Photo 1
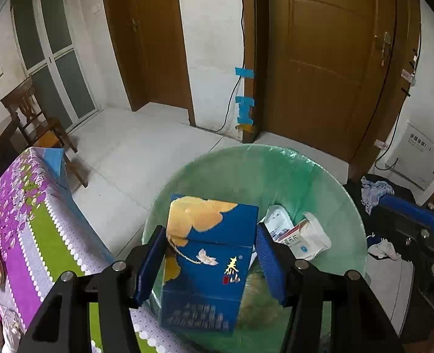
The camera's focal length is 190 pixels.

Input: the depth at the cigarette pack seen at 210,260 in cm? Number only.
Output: 11
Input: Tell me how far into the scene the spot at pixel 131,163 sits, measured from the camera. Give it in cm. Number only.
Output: 136
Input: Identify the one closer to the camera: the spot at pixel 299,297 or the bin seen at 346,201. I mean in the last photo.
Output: spot at pixel 299,297
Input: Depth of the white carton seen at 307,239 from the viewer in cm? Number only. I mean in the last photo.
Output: 24
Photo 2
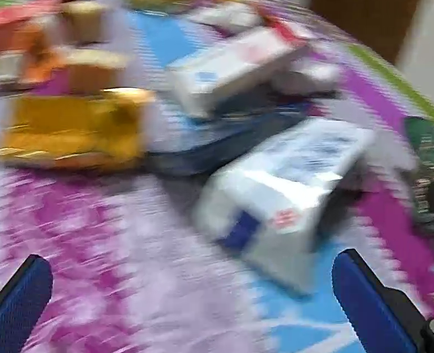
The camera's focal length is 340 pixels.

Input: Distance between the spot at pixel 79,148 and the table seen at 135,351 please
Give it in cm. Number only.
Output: 12
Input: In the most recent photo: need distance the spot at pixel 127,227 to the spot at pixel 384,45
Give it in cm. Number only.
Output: 214
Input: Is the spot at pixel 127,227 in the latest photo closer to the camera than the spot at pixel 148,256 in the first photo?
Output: No
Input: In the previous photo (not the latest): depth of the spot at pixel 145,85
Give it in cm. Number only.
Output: 185
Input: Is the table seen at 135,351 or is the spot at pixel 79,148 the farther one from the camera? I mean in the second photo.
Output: spot at pixel 79,148
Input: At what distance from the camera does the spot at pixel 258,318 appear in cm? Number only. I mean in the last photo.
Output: 15
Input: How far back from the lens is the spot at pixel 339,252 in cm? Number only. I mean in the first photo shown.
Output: 18
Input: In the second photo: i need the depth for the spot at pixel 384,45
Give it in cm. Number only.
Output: 181
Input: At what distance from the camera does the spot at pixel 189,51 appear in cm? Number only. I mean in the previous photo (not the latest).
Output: 108
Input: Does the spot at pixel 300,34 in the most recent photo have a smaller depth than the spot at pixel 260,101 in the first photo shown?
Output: Yes
